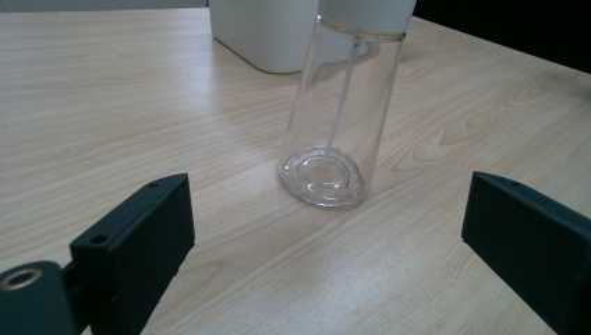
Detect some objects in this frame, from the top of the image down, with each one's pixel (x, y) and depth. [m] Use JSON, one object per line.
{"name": "white plastic container", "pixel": [272, 35], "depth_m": 0.309}
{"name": "clear pump bottle", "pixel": [329, 152], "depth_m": 0.172}

